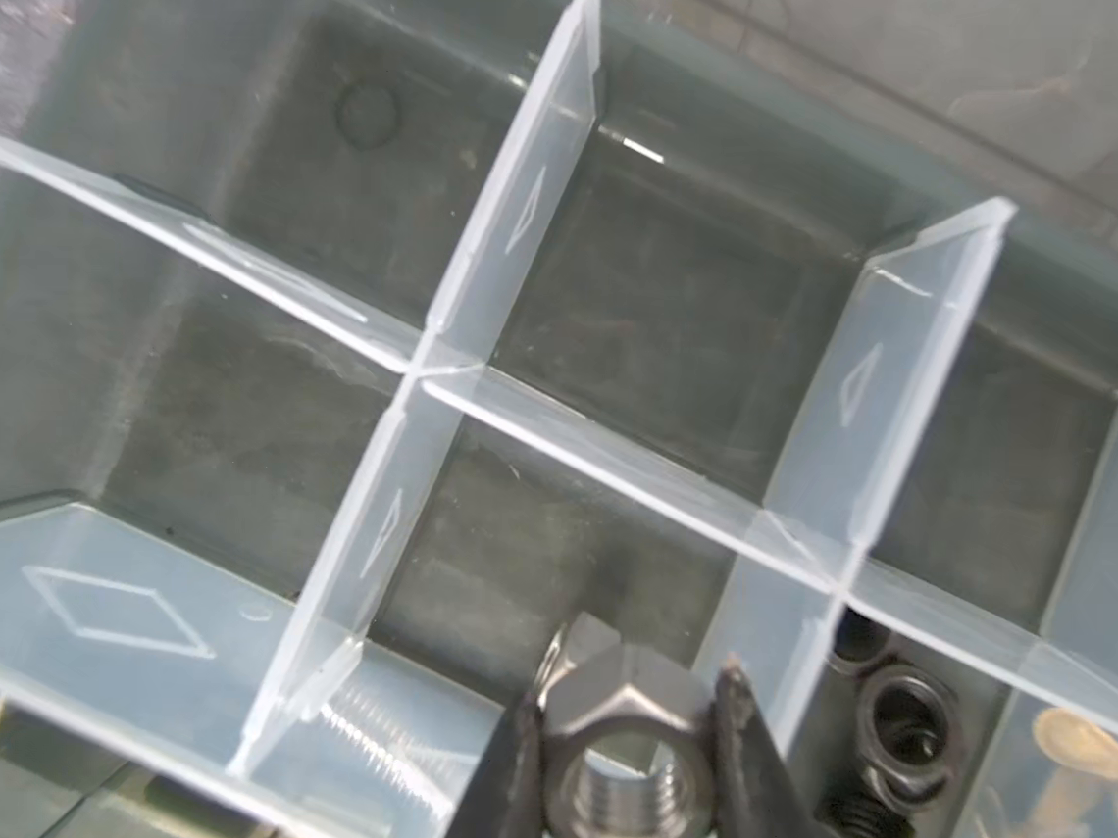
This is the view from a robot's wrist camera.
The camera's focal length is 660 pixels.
Set the gripper width for the silver nut at pixel (911, 741): how wide is it?
roughly 0.9 inches
Checking: how far is the silver nut at pixel (911, 741) from my camera right now?
roughly 5.9 inches
